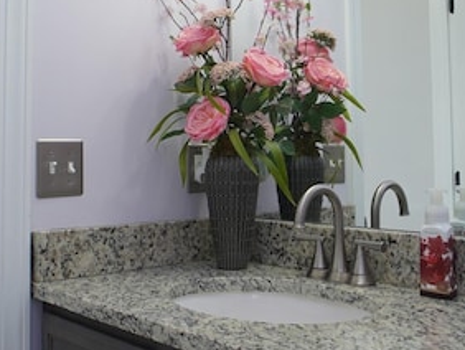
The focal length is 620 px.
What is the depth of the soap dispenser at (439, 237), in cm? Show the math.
Edges: (437, 190), (437, 297)
Physical size ≈ 19.8 cm
Size in the image = 297 - 190 = 107 px
Distance from the camera = focal length × physical size / size in the image = 620 × 19.8 / 107 = 114.7 cm
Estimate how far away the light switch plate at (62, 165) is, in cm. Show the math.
Edges: (59, 139), (59, 198)
Physical size ≈ 13.3 cm
Size in the image = 198 - 139 = 59 px
Distance from the camera = focal length × physical size / size in the image = 620 × 13.3 / 59 = 139.8 cm
